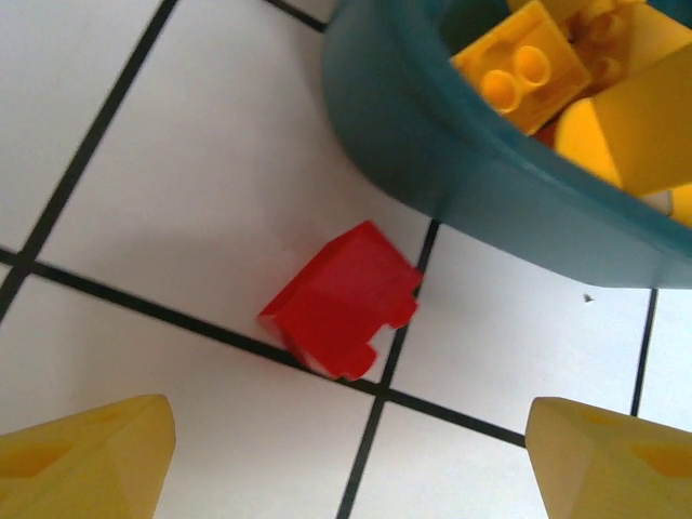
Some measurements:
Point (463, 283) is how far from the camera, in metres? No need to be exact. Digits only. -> 0.14
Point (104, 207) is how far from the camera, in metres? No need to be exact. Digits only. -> 0.11
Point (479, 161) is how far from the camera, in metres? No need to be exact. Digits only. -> 0.08
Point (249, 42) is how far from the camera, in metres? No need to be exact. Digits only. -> 0.13
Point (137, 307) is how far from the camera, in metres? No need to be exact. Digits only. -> 0.11
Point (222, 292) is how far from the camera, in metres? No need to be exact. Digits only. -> 0.12
